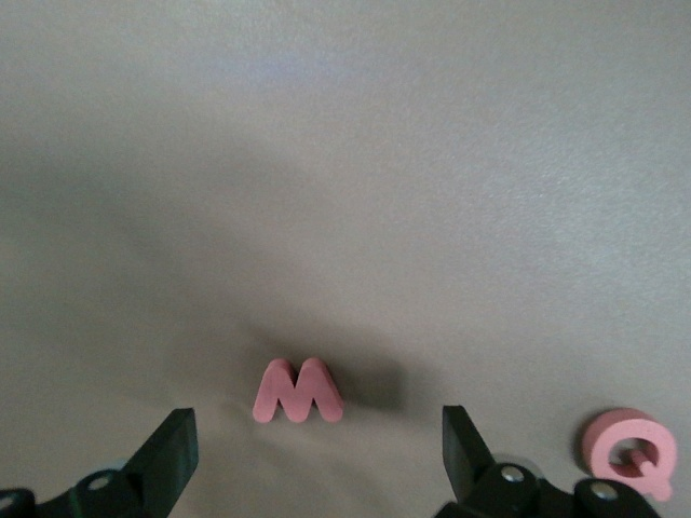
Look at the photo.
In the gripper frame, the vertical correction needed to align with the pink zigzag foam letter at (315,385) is one centimetre up.
